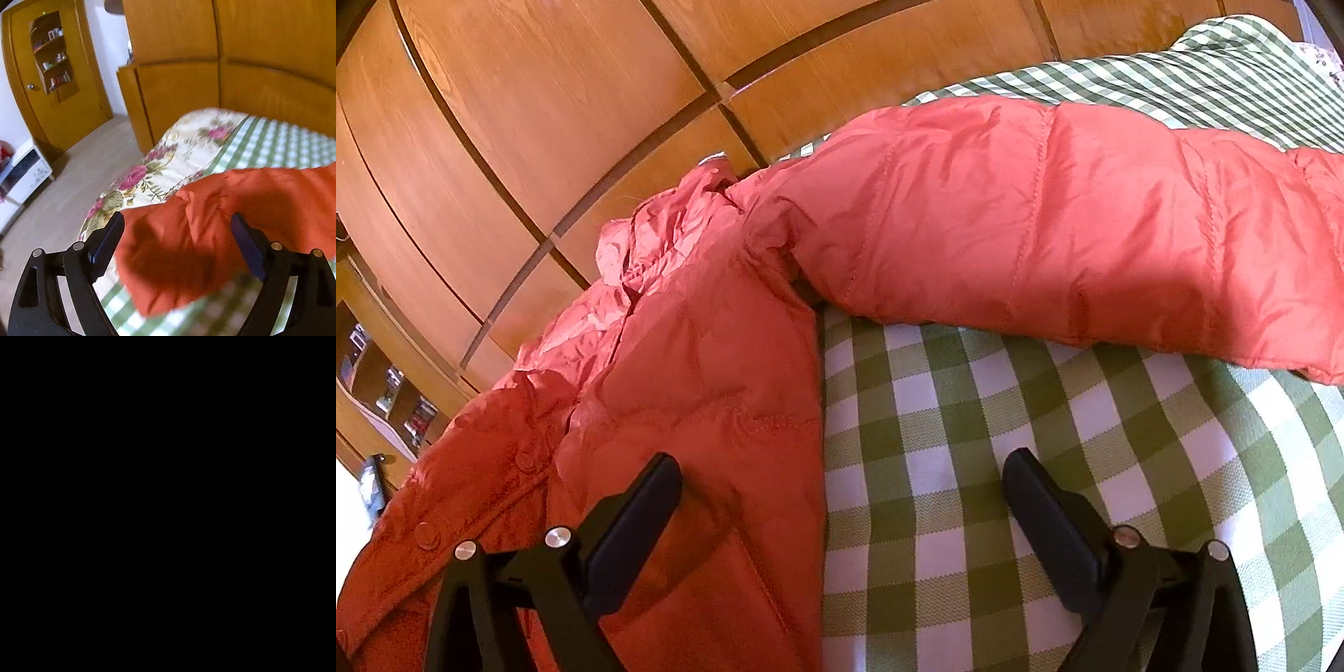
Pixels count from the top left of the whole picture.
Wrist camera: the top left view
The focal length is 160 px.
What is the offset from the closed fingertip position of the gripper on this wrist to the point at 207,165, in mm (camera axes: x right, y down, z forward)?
(48, -43, 94)

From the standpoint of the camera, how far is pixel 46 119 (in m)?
1.26

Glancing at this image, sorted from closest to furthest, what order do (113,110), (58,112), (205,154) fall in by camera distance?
1. (205,154)
2. (58,112)
3. (113,110)

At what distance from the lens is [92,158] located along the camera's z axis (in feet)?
4.52

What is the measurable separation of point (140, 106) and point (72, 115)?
1.28 m

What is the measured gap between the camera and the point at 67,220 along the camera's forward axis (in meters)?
0.92

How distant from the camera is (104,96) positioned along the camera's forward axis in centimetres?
172.7

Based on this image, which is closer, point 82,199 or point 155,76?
point 155,76

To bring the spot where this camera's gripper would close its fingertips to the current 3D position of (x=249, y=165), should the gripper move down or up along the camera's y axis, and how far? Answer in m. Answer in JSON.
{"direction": "up", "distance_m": 0.044}

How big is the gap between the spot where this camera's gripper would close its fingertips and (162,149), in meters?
0.16

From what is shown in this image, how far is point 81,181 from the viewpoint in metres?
1.17

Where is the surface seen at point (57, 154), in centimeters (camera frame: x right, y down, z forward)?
(-128.2, -16.6, 149.9)

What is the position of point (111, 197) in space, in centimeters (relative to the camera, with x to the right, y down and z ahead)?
(-8.7, 4.5, 23.0)

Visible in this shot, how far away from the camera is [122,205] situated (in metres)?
0.21

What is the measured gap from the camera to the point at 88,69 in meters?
1.38

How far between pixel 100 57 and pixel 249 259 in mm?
2008

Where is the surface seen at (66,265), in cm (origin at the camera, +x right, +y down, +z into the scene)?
(-4.9, 4.5, 5.3)

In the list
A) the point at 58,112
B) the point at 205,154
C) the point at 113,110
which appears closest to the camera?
the point at 205,154

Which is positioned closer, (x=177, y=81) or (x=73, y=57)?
(x=177, y=81)

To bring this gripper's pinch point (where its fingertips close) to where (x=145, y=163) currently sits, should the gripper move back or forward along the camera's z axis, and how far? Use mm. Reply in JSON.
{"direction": "forward", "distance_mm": 135}

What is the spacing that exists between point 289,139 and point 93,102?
1959mm

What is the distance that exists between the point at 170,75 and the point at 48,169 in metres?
1.34

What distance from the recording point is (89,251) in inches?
2.65

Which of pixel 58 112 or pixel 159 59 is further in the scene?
pixel 58 112

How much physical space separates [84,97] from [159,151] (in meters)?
1.76

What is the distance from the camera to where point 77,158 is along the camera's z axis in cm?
144.4

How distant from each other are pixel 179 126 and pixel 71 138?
5.744 ft
